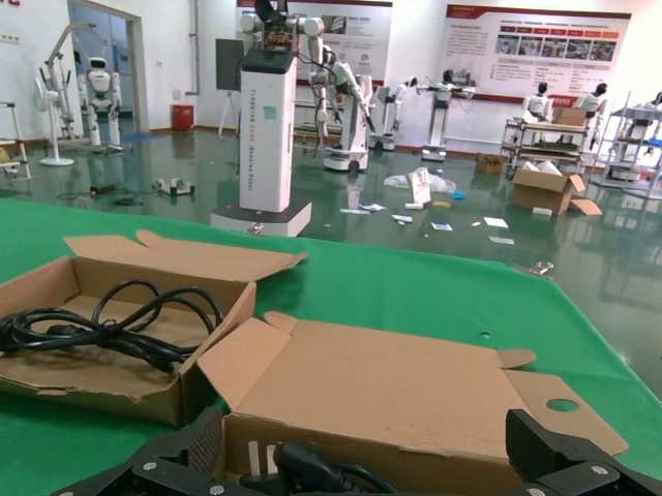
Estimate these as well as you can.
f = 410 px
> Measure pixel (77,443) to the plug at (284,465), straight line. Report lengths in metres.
Approximately 0.179 metres.
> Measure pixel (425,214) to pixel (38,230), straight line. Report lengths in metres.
Approximately 3.573 metres.
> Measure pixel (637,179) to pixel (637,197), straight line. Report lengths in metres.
Approximately 0.447 metres.
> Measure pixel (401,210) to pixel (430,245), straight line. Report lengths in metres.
Approximately 0.930 metres.
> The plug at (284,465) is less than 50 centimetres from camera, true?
yes
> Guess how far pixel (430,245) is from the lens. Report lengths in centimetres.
Close to 320.5 centimetres.
